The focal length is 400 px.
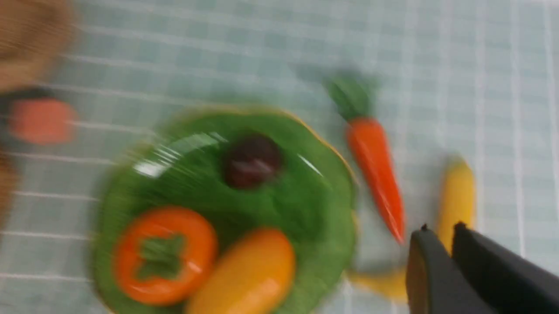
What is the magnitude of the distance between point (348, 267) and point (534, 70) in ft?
1.109

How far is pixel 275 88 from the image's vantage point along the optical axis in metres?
0.437

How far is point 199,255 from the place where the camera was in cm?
32.0

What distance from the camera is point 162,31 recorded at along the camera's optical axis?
17.57 inches

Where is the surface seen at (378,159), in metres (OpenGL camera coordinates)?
(0.088, 0.004, -0.384)

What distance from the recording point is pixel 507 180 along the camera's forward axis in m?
0.426

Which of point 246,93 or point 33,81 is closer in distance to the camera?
point 33,81

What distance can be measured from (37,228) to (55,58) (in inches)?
6.33

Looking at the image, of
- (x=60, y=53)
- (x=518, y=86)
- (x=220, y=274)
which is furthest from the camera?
(x=518, y=86)

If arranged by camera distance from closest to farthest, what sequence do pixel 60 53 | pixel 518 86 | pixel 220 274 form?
pixel 220 274
pixel 60 53
pixel 518 86

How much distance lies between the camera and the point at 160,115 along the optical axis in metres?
0.415

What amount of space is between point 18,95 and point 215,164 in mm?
204

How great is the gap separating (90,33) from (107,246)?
0.240 metres

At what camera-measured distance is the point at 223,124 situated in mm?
393

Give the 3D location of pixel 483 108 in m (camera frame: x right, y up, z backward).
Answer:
(0.222, 0.063, -0.452)

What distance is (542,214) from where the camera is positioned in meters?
0.418

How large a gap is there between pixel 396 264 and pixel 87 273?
0.286 m

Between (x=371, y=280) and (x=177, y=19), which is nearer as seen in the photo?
(x=371, y=280)

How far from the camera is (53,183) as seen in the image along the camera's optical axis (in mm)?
384

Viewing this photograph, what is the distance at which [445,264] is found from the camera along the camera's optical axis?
0.299 feet

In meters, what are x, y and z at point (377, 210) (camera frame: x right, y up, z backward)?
(0.087, -0.045, -0.384)

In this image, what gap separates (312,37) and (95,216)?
30.3cm
